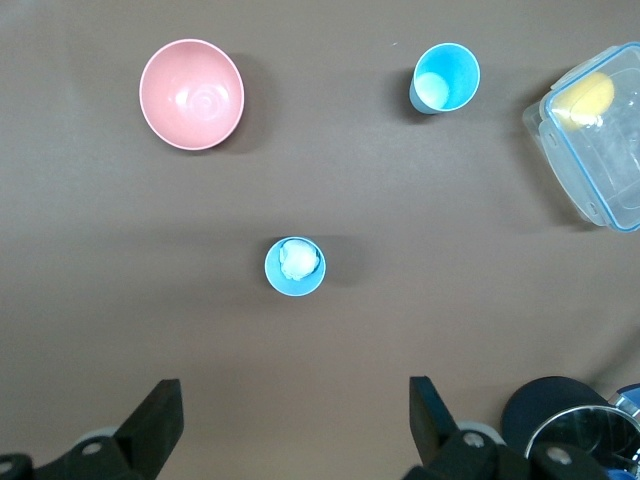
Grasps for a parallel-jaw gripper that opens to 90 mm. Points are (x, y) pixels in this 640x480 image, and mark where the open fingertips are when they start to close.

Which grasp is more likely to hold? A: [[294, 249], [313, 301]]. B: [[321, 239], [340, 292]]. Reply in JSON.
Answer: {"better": "A", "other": "slips"}

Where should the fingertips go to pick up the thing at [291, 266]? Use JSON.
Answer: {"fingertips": [[264, 276], [328, 264]]}

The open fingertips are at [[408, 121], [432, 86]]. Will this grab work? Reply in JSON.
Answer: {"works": true}

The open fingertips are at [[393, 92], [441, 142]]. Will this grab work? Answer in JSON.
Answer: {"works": false, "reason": "slips"}

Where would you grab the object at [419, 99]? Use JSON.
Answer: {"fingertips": [[415, 115], [429, 98]]}

